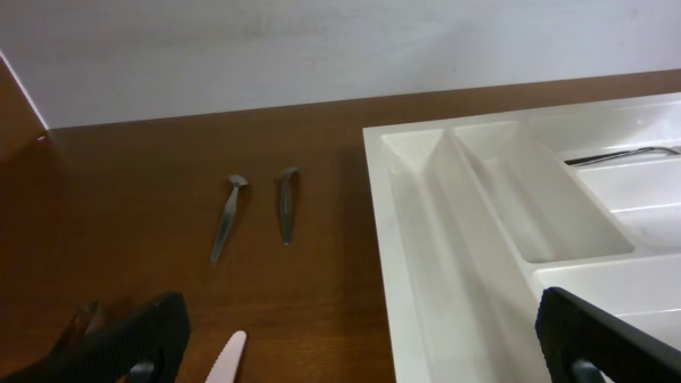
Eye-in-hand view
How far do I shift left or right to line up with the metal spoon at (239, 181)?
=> I'd say 5.8 inches left.
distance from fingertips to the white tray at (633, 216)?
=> 13.6 inches from the fingertips.
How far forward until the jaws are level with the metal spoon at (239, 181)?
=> Roughly 12.4 inches.
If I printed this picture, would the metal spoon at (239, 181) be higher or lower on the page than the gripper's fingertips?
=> The metal spoon at (239, 181) is higher in the picture.
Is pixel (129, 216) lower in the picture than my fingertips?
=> No.
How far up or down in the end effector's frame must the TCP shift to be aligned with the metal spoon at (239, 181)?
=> Move the gripper 4.8 inches down.
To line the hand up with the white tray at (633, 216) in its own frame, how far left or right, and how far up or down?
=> It's 9.7 inches right and 4.2 inches down in the gripper's frame.
